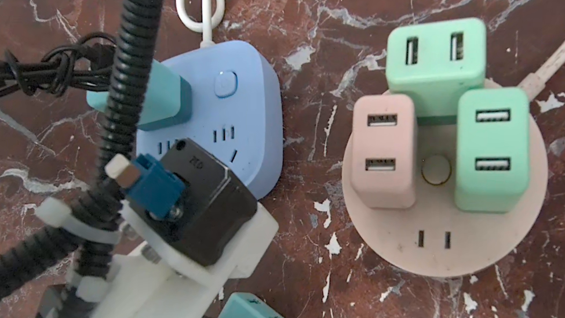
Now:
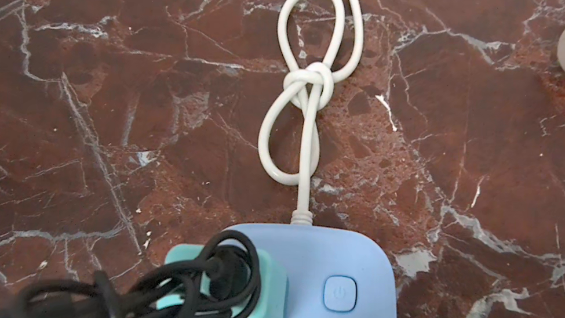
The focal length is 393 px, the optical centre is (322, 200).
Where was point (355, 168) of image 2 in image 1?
[252, 3]
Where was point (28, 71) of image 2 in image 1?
[37, 18]
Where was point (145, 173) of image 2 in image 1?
hidden
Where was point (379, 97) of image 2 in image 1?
out of view
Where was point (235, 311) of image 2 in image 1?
[112, 80]
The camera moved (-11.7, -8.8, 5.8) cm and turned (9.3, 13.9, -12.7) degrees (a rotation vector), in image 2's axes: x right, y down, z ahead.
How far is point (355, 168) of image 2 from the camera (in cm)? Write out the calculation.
In image 1: (252, 3)
Lens distortion: small, but non-square pixels can throw off triangulation
Estimated depth ≈ 23.6 cm
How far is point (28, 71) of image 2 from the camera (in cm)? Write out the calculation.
In image 1: (37, 18)
Lens distortion: small, but non-square pixels can throw off triangulation
Estimated depth ≈ 27.2 cm
